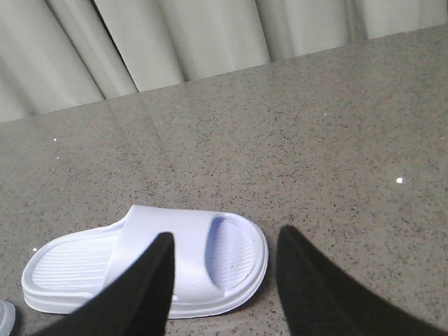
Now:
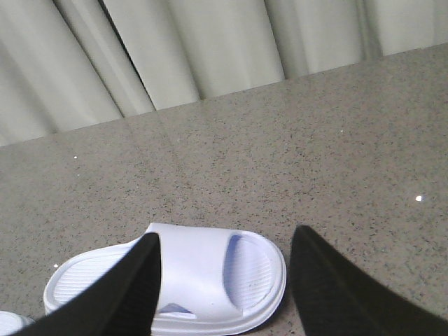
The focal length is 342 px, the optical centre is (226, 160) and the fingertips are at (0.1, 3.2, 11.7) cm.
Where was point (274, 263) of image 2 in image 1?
[256, 244]
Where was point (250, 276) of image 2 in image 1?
[232, 257]
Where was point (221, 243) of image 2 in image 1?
[204, 226]
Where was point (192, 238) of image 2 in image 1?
[174, 220]
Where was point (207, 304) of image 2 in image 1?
[189, 286]
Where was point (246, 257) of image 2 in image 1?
[228, 239]
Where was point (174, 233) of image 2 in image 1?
[157, 216]
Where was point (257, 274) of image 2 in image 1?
[240, 255]
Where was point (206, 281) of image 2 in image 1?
[188, 262]
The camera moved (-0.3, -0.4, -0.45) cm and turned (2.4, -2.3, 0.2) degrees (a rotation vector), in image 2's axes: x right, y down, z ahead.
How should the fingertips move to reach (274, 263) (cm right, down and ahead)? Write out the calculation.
Same point in image 1: (256, 244)
Lens distortion: small
Corrected for the turn = (256, 244) rotated by (-2.4, 2.3, -0.2) degrees = (271, 260)
Disparity in x = 271 - 274 = -3 px, too small to triangulate
Depth ≈ 28.9 cm
Right of the camera = (x - centre x) · depth / focal length = (274 - 226) · 28.9 / 342 = 4.1 cm
Down from the camera = (y - centre y) · depth / focal length = (263 - 160) · 28.9 / 342 = 8.7 cm
From the fingertips = (right, down, depth) - fingertips = (4.1, 8.7, 28.9) - (0.1, 3.2, 11.7) = (4.0, 5.5, 17.2) cm
Between the fingers? no
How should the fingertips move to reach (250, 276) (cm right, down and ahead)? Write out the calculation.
Same point in image 1: (232, 257)
Lens distortion: small
Corrected for the turn = (232, 257) rotated by (-2.4, 2.3, -0.2) degrees = (246, 273)
Disparity in x = 246 - 250 = -4 px, too small to triangulate
Depth ≈ 29.5 cm
Right of the camera = (x - centre x) · depth / focal length = (250 - 226) · 29.5 / 342 = 2.1 cm
Down from the camera = (y - centre y) · depth / focal length = (276 - 160) · 29.5 / 342 = 10.0 cm
From the fingertips = (right, down, depth) - fingertips = (2.1, 10.0, 29.5) - (0.1, 3.2, 11.7) = (2.0, 6.8, 17.8) cm
Between the fingers? no
